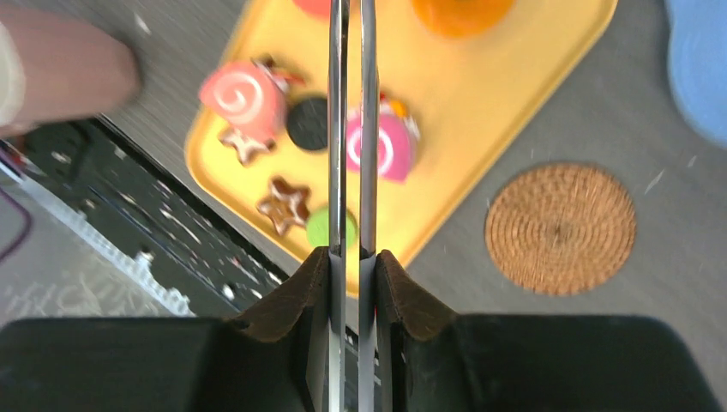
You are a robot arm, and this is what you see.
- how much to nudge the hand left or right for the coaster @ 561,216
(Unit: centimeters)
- 15.8 cm to the right
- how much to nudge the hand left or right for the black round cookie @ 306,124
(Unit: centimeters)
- 3.9 cm to the left
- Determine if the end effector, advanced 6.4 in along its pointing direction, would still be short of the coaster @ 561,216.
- no
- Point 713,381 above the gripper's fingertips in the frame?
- no
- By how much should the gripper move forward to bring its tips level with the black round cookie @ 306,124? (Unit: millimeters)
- 163 mm
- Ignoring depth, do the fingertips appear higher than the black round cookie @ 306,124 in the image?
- no
